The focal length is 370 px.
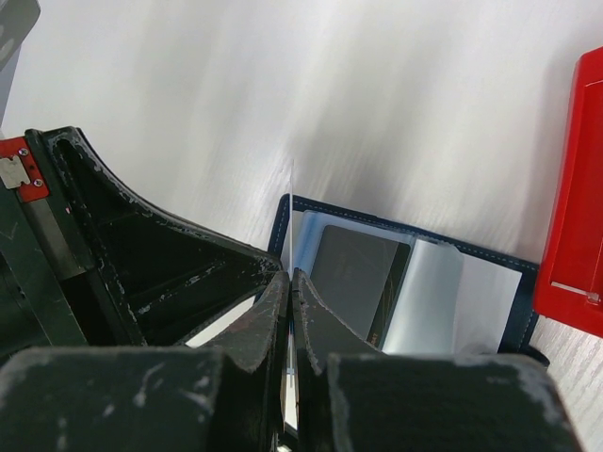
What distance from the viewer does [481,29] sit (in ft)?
0.682

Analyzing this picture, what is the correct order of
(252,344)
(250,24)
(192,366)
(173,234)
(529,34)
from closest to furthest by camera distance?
(192,366) → (252,344) → (173,234) → (529,34) → (250,24)

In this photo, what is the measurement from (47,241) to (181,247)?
2.09 inches

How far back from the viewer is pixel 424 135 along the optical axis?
0.221m

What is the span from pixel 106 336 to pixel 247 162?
165 mm

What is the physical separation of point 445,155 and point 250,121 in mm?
141

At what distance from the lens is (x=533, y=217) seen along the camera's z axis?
0.196m

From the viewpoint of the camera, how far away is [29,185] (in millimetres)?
117

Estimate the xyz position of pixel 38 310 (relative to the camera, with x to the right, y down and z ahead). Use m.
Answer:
(-0.088, 0.027, 0.122)

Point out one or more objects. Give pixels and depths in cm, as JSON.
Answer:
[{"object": "red bin", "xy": [577, 217], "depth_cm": 15.9}, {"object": "dark card", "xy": [356, 278], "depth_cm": 22.0}]

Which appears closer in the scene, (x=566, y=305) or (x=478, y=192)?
(x=566, y=305)

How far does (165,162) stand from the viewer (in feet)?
1.016

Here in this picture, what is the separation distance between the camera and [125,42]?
0.334 metres

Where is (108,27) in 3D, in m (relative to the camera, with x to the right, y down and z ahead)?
(-0.182, -0.191, 0.345)

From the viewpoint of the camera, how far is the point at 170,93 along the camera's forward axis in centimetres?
30.9

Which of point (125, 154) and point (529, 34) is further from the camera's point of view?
point (125, 154)

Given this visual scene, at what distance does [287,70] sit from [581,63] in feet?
0.561

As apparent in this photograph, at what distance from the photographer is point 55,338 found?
0.127m
